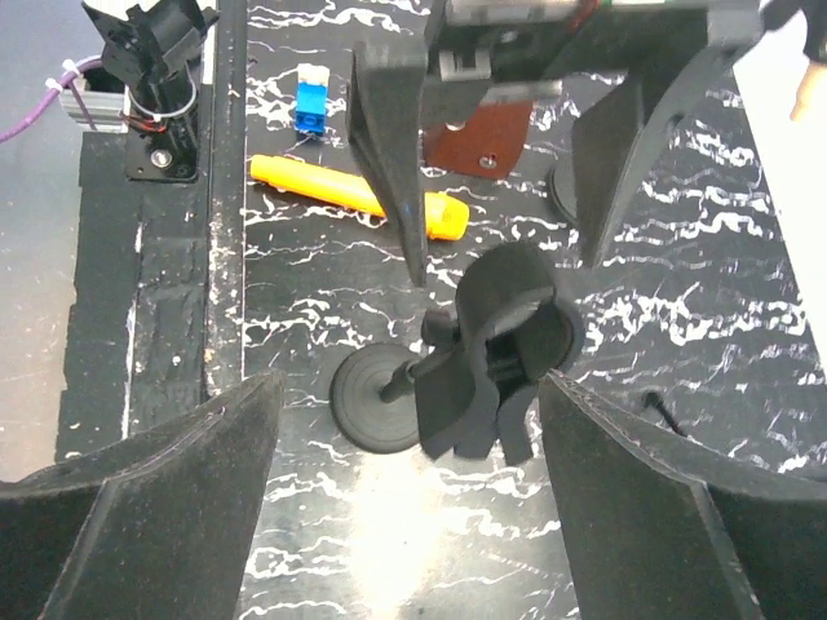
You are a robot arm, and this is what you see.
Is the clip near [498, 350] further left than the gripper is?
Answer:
no
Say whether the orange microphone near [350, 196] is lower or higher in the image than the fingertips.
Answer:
higher
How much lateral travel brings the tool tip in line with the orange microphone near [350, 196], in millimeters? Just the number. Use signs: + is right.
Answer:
-66
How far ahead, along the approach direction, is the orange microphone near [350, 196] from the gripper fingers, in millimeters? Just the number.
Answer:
361
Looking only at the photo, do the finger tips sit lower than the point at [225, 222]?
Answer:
yes
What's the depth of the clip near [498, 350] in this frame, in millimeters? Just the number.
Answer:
217
